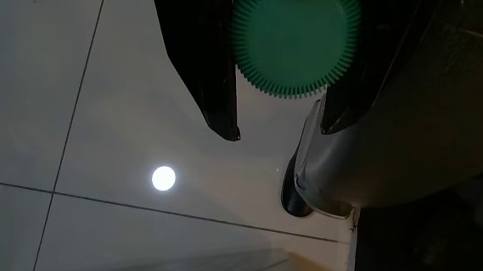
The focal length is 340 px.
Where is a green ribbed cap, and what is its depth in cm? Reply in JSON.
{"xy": [295, 30], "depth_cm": 7.7}
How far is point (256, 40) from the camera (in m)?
0.078
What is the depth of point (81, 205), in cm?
61.4
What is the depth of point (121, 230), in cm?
61.7
